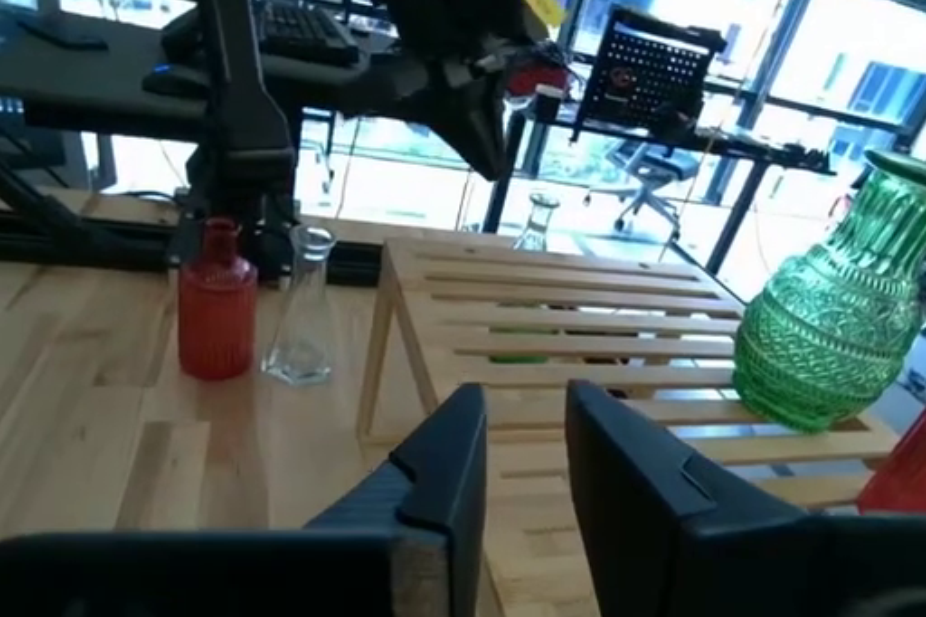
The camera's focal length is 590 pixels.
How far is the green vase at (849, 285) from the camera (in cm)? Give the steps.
Real size ~ 13.3 cm
Opposite edges: (782, 422), (913, 157)
Size in pixels = sqrt((913 - 782)**2 + (422 - 157)**2) = 296 px
Distance from the camera = focal length * real size / size in pixels = 590 * 13.3 / 296 = 26.5 cm
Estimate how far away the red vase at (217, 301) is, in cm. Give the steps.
Real size ~ 12.9 cm
Opposite edges: (217, 219), (217, 379)
Size in pixels = 379 - 219 = 160 px
Distance from the camera = focal length * real size / size in pixels = 590 * 12.9 / 160 = 47.6 cm
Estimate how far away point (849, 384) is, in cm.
26.7
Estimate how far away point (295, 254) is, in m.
0.468
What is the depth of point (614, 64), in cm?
228.7
